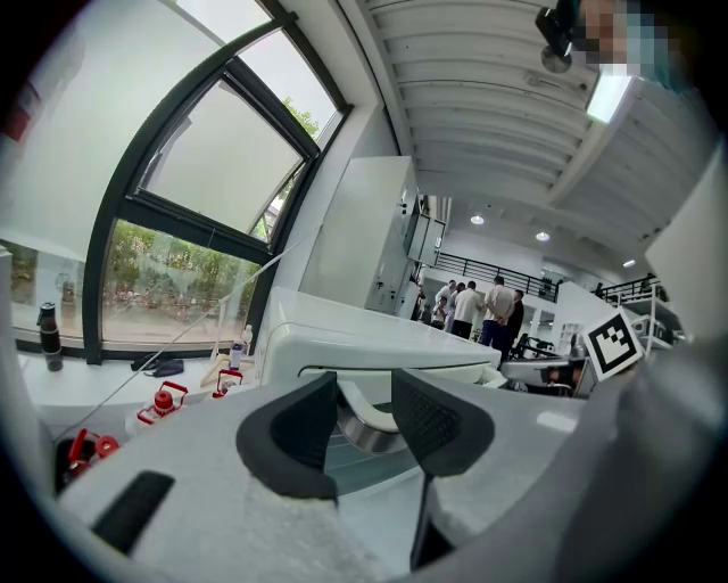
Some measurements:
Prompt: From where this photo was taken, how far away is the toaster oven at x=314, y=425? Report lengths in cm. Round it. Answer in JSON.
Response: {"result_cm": null}

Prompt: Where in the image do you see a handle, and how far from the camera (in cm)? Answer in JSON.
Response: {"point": [366, 423], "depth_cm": 9}

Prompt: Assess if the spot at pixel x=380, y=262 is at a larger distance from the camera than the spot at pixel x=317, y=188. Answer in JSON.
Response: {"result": false}

